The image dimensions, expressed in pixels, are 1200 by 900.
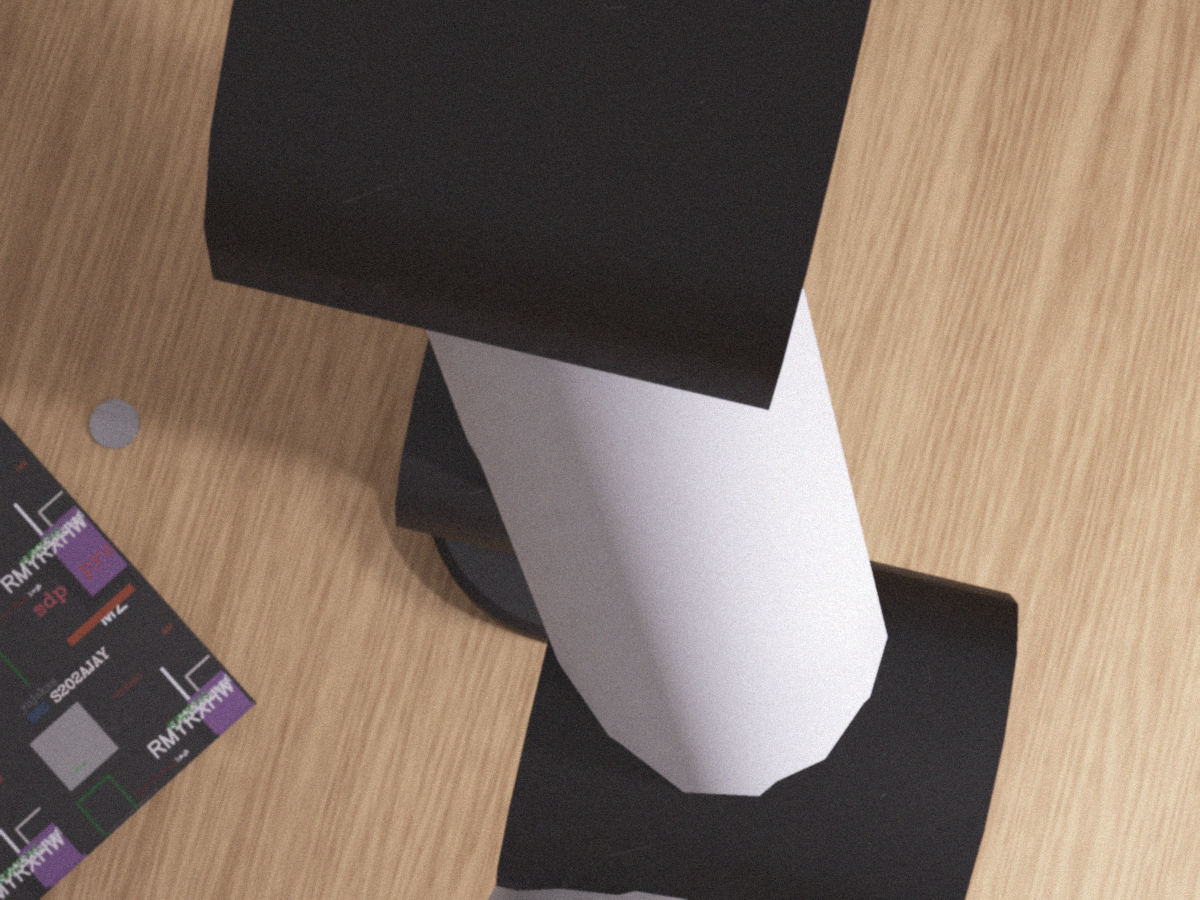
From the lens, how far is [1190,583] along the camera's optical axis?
40.36 inches

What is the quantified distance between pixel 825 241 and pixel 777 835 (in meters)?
0.510

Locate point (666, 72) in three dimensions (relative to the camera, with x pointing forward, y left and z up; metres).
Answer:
(0.419, -0.010, 0.057)

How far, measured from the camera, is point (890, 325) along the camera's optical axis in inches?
40.89

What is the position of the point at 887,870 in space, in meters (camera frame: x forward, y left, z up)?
(0.560, -0.058, -0.085)

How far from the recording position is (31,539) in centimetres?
101.6

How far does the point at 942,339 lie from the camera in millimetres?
1038

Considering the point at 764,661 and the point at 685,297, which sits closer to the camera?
the point at 685,297

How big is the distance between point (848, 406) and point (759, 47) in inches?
24.43

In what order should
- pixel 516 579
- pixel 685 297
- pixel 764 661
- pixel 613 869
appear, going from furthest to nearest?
pixel 516 579
pixel 613 869
pixel 764 661
pixel 685 297

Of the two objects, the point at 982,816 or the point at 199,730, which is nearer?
the point at 982,816

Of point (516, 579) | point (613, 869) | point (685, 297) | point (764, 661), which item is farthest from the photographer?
point (516, 579)

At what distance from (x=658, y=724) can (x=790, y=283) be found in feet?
0.468

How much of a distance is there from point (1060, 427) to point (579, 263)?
0.628 m

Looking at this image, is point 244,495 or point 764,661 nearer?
point 764,661

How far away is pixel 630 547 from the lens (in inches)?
19.70

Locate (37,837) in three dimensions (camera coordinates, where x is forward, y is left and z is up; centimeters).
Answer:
(100.1, 20.2, -13.9)

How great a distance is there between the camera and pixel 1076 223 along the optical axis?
1044 millimetres

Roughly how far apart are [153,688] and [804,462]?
1.799 feet

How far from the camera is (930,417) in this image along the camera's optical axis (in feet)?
3.392

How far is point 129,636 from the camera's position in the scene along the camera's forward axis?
3.318ft

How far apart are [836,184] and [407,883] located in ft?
0.999

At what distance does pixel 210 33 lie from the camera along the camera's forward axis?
1054mm
